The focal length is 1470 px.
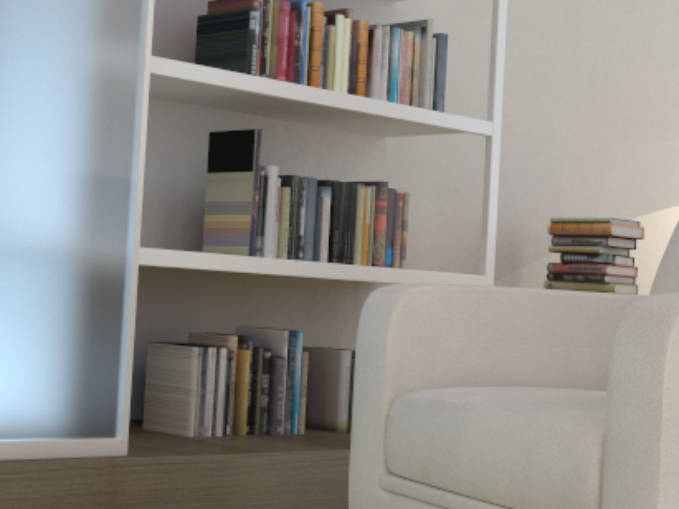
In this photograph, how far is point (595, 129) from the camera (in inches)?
226

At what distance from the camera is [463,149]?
514cm

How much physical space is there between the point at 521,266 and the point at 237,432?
6.06 ft

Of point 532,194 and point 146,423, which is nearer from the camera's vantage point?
point 146,423

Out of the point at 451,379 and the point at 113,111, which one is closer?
the point at 451,379

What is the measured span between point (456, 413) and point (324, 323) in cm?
208

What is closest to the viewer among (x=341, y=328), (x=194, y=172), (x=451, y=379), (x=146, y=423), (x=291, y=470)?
(x=451, y=379)

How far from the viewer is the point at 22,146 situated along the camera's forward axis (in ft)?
9.72

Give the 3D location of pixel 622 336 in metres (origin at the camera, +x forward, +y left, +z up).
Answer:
(2.22, -0.41, -0.12)

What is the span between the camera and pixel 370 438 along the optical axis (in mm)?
2845

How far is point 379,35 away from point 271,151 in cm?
52

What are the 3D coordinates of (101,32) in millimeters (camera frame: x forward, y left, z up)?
(3110, 510, 479)

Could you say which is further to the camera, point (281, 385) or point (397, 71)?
point (397, 71)

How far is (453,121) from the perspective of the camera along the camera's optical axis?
4.36 metres

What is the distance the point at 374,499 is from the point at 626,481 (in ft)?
2.43

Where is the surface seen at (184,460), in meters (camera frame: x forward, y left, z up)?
(3.27, 0.35, -0.46)

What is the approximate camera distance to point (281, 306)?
14.8ft

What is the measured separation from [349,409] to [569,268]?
1.26 metres

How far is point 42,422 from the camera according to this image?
3015 mm

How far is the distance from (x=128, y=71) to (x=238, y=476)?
38.1 inches

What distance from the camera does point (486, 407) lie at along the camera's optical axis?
2.52 m

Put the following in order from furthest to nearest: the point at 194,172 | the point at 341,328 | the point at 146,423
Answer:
the point at 341,328, the point at 194,172, the point at 146,423

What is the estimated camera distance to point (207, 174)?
3.98 meters
